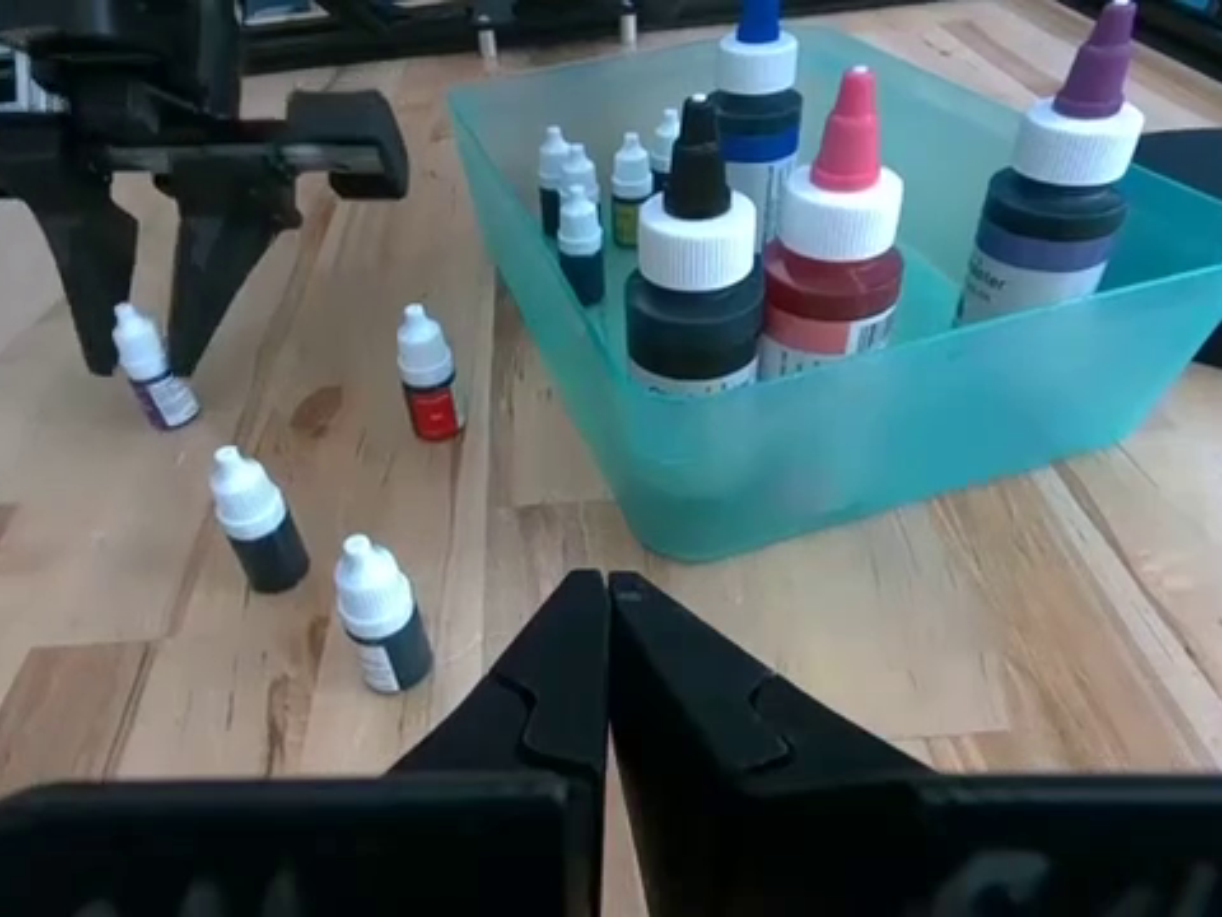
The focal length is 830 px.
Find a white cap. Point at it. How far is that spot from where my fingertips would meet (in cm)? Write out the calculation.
Where the fingertips would meet: pixel (614, 604), depth ≈ 10.9 cm
White cap: pixel (375, 587), depth ≈ 19.6 cm
Ahead = object depth − fingertip depth = 19.6 − 10.9 = 8.7 cm
Right of the fingertips ≈ -4.8 cm
Down from the fingertips ≈ 1.1 cm
Straight-line distance = √(ahead² + right² + down²) = √(8.7² + (-4.8)² + 1.1²) = 10.0 cm
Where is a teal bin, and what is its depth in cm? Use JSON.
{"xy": [749, 467], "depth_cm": 20.8}
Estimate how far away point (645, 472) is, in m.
0.210
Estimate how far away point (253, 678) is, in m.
0.225
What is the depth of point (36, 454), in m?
0.308
